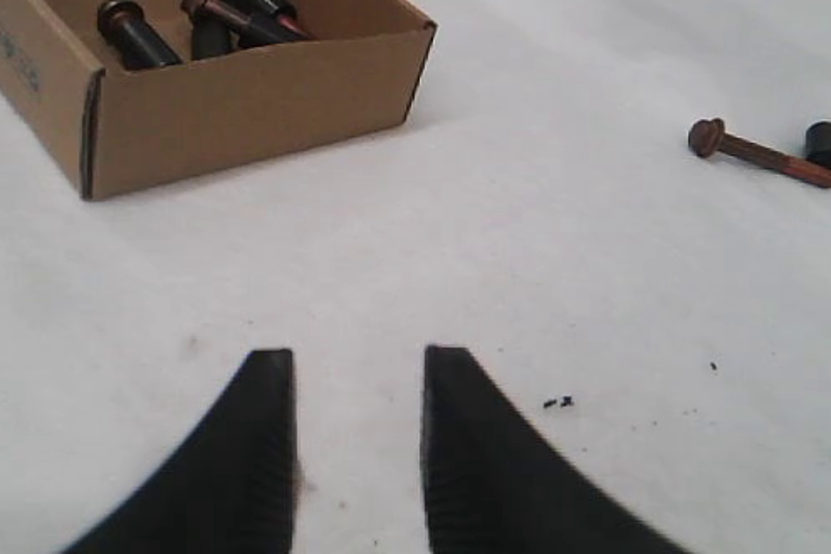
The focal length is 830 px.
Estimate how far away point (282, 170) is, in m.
0.319
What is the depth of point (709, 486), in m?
0.244
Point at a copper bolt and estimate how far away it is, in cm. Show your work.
Position in the image: (707, 138)
Opposite edges: (691, 132), (817, 165)
Span in the image = √((817 − 691)² + (165 − 132)²) = 130 px
True span ≈ 6.4 cm
Depth = focal length × true span / span in the image = 830 × 6.4 / 130 = 40.9 cm
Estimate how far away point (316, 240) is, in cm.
29.1
